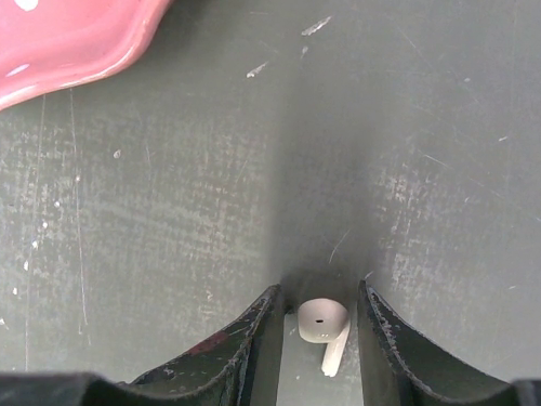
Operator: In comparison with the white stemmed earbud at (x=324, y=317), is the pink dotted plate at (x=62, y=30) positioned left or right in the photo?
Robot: left
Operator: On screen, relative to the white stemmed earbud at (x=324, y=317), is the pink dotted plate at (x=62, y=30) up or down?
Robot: up
